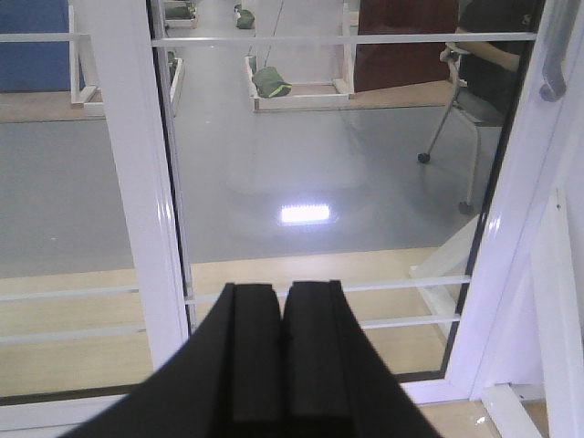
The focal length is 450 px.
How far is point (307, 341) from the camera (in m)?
0.088
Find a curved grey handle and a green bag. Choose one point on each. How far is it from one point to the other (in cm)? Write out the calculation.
Curved grey handle: pixel (552, 90), depth: about 69.6 cm
Green bag: pixel (270, 86), depth: about 66.0 cm
Offset across the image: about 43.4 cm
Depth offset = 69.6 - 66.0 = 3.6 cm
Distance = sqrt(offset across the image^2 + depth offset^2) = sqrt(43.4^2 + 3.6^2) = 43.5 cm
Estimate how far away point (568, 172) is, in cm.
79.2
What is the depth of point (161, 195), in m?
0.714
